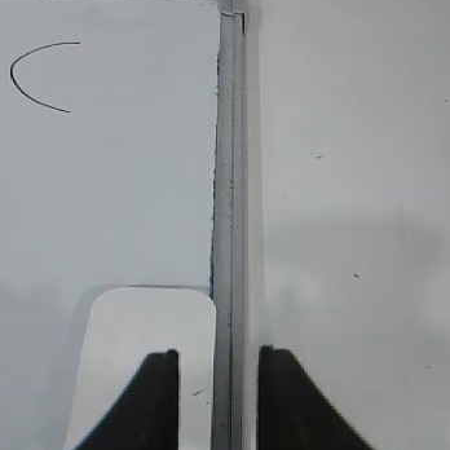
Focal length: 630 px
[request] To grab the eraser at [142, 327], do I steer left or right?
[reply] left
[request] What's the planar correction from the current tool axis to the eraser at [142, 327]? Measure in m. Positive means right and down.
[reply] [-0.032, 0.085]
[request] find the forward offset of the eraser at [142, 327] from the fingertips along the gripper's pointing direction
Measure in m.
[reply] 0.167
